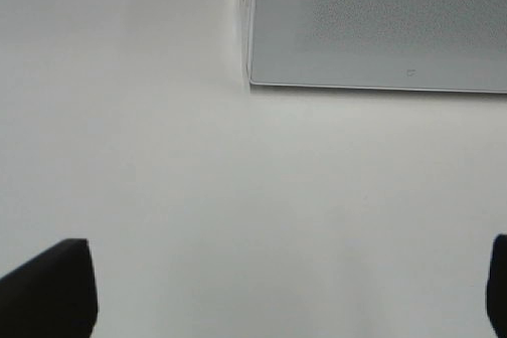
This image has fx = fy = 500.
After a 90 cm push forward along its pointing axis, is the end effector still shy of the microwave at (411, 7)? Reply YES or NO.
NO
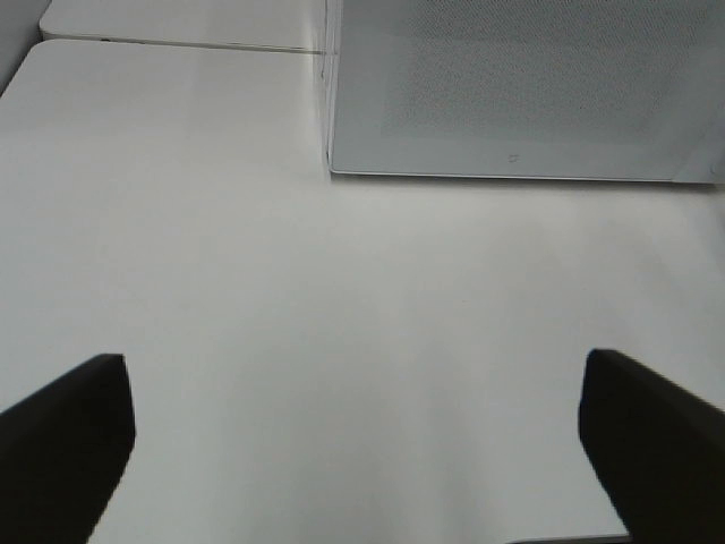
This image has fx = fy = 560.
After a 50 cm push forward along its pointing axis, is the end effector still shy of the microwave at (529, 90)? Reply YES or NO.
NO
